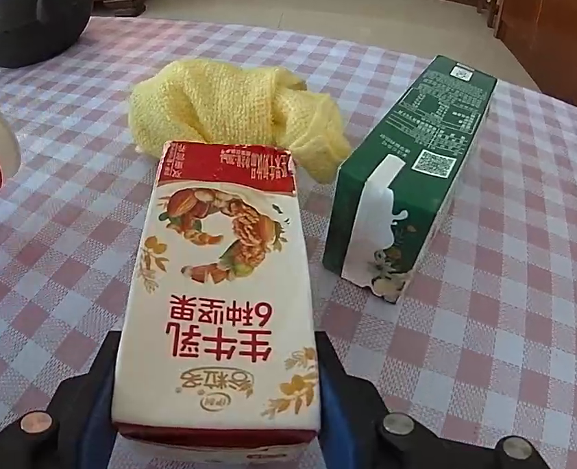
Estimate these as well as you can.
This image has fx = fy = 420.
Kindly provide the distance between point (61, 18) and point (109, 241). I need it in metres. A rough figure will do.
0.27 m
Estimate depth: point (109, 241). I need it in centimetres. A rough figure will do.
19 cm
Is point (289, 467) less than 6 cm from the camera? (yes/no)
No
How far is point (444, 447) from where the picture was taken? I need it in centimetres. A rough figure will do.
7 cm
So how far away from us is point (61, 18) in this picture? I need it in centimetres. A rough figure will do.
31 cm
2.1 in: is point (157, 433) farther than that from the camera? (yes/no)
Yes
